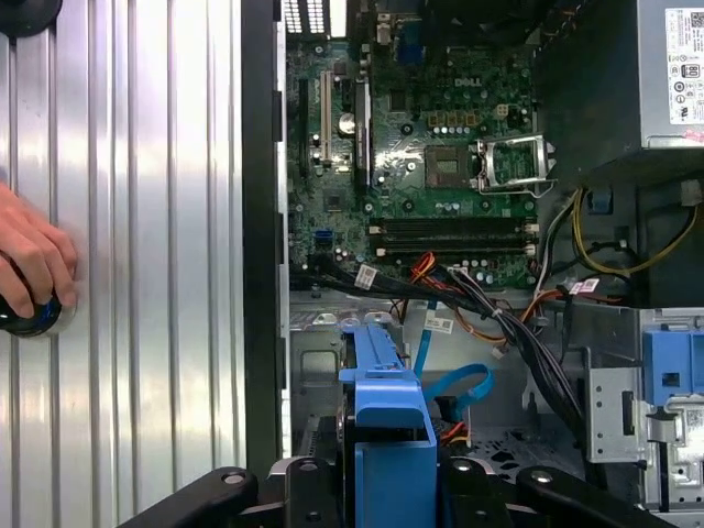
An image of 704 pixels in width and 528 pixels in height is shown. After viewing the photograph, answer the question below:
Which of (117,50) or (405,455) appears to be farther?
(117,50)

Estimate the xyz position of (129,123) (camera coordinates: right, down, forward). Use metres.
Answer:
(-0.222, -0.146, 0.437)

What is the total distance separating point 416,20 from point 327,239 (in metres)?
0.211

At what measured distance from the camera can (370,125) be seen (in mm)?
357

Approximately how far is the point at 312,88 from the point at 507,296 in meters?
0.277

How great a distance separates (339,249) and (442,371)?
16.1 cm

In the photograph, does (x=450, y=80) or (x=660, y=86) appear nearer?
(x=660, y=86)

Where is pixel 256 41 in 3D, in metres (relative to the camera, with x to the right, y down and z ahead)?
(-0.056, -0.139, 0.264)

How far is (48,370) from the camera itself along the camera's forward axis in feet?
1.421

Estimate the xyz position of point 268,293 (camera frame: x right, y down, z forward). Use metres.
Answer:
(-0.048, 0.015, 0.263)

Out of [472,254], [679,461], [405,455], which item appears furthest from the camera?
[472,254]

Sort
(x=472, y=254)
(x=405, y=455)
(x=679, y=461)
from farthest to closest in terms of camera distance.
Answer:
(x=472, y=254)
(x=679, y=461)
(x=405, y=455)

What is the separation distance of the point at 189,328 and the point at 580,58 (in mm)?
428

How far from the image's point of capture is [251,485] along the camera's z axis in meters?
0.104

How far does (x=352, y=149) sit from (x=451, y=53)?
0.137 meters

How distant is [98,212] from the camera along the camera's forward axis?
1.428 feet

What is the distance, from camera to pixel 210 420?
1.426 feet

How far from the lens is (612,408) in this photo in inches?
10.94

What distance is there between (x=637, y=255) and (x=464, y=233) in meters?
0.180

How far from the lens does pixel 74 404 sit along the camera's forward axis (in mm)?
433

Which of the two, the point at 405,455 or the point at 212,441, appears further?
the point at 212,441

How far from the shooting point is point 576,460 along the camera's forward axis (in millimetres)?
362

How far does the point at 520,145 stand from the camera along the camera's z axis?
42.7 centimetres
